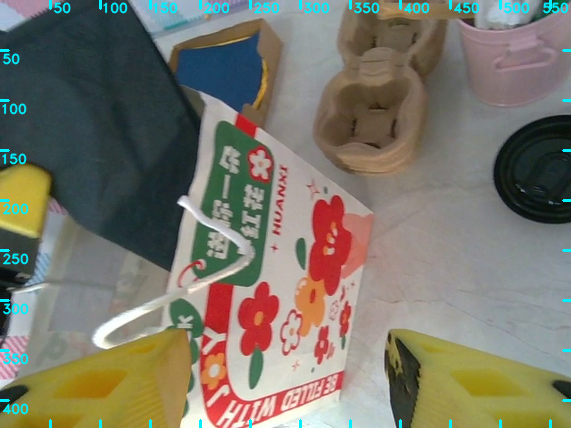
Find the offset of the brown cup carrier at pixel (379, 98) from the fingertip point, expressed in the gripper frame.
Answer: right: 4.1 in, up: 0.7 in, forward: 12.9 in
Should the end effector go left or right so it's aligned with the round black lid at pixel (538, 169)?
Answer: right
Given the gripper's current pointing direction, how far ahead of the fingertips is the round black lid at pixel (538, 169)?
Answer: about 9.0 in
